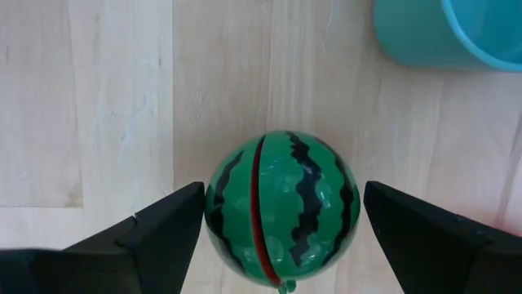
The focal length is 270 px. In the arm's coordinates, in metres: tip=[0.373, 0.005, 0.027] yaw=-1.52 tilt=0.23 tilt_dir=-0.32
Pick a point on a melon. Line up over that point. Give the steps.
Melon: pixel (280, 207)
Where the gripper would land: (287, 195)
Gap right in the picture ~ -0.006 m
Gap up in the picture ~ 0.002 m
Picture right, in the arm's axes = (cos(yaw), sin(yaw)) = (cos(-1.52), sin(-1.52)) = (0.051, -0.999)
Picture up, in the arm's axes = (-sin(yaw), cos(yaw)) = (0.999, 0.051)
Move = gap right * picture right + gap up * picture up = -0.006 * (0.051, -0.999) + 0.002 * (0.999, 0.051) = (0.002, 0.006) m
Goal = tip + move = (0.373, 0.005) + (0.002, 0.006) = (0.375, 0.011) m
Distance to move = sqrt(0.002**2 + 0.006**2) = 0.006 m
Already lined up (within 0.02 m)? 0.006 < 0.02, so yes
